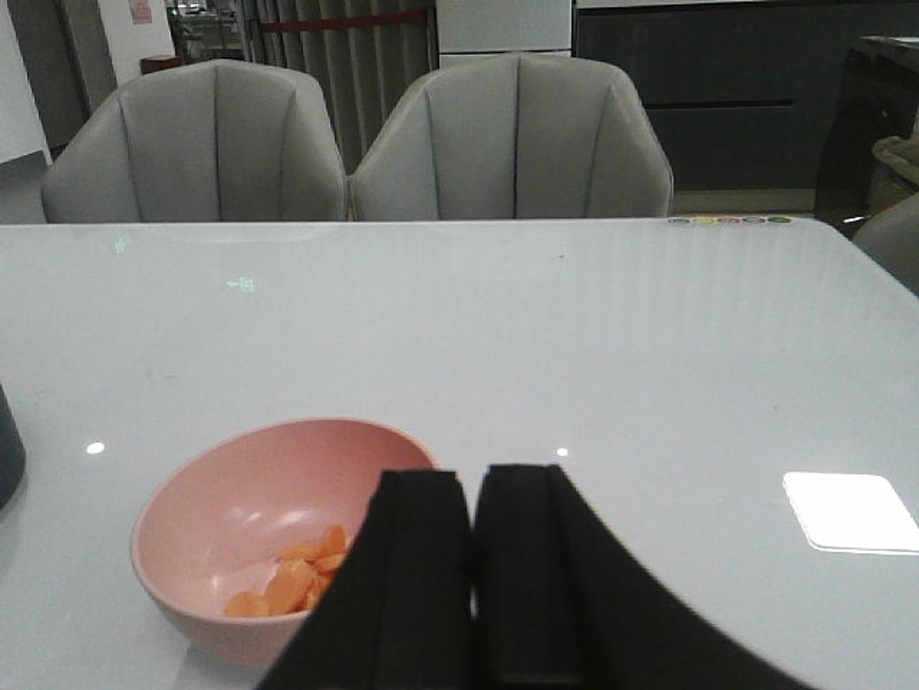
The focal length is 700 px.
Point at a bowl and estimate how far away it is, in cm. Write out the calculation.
Position in the image: (266, 489)
Edge pixels: (174, 624), (343, 419)
Size in the image = √((343 - 174)² + (624 - 419)²) = 266 px
Physical size ≈ 13.4 cm
Distance = focal length · physical size / size in the image = 700 · 13.4 / 266 = 35.3 cm
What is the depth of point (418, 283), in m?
0.69
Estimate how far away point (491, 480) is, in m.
0.11
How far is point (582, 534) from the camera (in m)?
0.09
